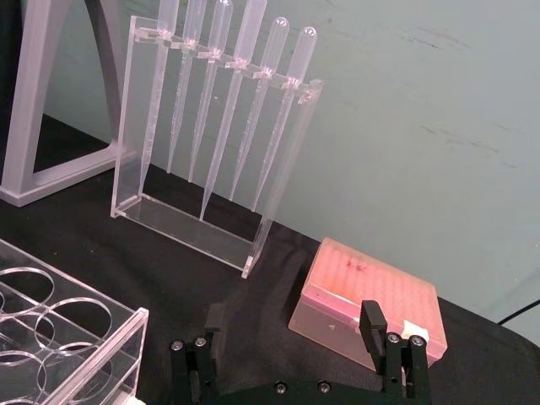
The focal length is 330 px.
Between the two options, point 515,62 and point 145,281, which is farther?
point 515,62

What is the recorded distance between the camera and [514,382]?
334 millimetres

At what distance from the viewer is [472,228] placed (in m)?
0.631

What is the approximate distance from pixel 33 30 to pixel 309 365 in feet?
1.152

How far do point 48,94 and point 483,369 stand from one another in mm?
1067

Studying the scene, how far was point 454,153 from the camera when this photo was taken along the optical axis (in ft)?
1.923

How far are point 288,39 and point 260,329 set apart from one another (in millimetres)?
537

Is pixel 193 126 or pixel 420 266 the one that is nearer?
pixel 420 266

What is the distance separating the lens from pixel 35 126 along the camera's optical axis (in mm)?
293

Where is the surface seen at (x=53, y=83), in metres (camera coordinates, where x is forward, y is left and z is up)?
(0.850, 0.557, 0.311)

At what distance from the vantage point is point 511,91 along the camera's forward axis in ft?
1.718

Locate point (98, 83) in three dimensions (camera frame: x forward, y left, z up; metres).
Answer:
(0.801, 0.416, 0.293)

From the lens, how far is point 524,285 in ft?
2.102

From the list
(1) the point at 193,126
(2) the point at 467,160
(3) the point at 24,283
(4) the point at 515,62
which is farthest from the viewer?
(1) the point at 193,126

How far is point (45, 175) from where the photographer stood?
1.116ft

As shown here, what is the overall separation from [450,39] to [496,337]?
1.447ft

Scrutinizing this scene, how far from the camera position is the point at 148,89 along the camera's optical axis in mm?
294

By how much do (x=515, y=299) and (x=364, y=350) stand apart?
1.854 feet

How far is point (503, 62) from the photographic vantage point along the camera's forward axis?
51.2cm

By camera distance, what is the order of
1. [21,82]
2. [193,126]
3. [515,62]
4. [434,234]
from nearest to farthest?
[21,82] → [515,62] → [434,234] → [193,126]

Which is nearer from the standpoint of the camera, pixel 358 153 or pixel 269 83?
pixel 269 83

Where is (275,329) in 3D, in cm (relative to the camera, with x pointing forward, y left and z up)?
(28.8, -0.5, -11.0)

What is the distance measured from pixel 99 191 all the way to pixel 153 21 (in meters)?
0.196
